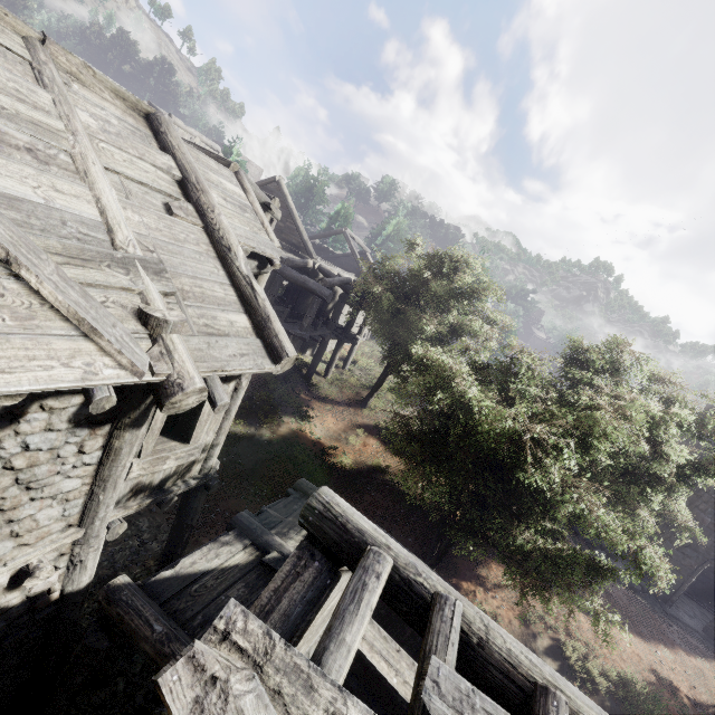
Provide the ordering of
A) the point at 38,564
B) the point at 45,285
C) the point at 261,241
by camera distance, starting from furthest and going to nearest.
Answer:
the point at 261,241 > the point at 38,564 > the point at 45,285

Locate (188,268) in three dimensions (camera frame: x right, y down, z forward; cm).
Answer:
(-276, -145, 582)

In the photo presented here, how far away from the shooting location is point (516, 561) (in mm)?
7949

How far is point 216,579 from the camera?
5629 mm

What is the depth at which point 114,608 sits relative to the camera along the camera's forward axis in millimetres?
4645

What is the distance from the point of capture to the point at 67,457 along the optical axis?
4.36 m

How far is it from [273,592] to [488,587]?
11544mm

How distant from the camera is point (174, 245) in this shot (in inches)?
231

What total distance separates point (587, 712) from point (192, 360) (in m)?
4.90

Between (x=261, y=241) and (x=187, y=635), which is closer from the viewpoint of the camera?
(x=187, y=635)

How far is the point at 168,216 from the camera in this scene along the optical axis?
20.2 feet

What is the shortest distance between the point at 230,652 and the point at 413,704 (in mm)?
1182

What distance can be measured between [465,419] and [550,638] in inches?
307

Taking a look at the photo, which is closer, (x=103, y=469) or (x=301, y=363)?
(x=103, y=469)

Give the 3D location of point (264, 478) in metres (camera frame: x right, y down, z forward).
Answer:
(-3.32, 4.32, 12.73)

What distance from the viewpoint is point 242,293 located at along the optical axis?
655 cm

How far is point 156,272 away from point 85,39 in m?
104

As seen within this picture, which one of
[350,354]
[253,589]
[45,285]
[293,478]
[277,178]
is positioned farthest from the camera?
[350,354]

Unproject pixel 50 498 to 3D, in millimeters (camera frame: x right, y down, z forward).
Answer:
(-3790, 1746, 4418)

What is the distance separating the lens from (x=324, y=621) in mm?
5137

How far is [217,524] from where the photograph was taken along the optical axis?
1060 cm

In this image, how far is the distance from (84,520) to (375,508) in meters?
10.1

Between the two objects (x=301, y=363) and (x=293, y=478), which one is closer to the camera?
(x=293, y=478)
